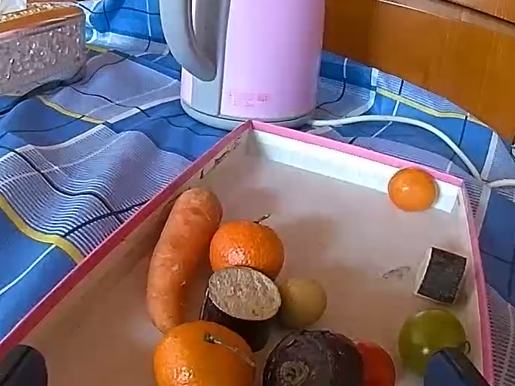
**Question:** Can you estimate how wide the carrot @ (183, 248) actually is in centimeters?
**Answer:** ~2.5 centimetres

**Question:** depth check: the small orange @ (203, 368) vs the carrot @ (183, 248), which is farther
**Answer:** the carrot

**Question:** What is the distance between the camera and the red fruit @ (379, 375) in centimeters?
**Answer:** ~17.1 centimetres

